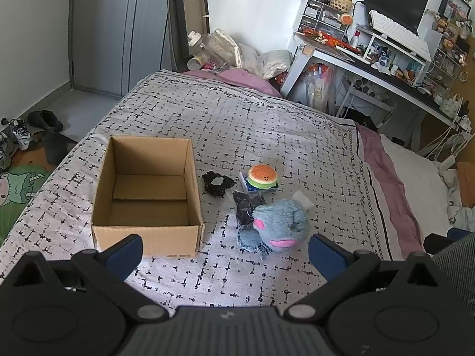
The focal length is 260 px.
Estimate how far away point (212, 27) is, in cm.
122.7
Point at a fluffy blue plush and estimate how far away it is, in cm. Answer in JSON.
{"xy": [280, 224], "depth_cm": 39.2}
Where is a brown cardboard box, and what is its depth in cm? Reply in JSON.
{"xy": [147, 191], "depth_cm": 47.8}
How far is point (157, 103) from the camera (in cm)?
71.5
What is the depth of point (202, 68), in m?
1.058
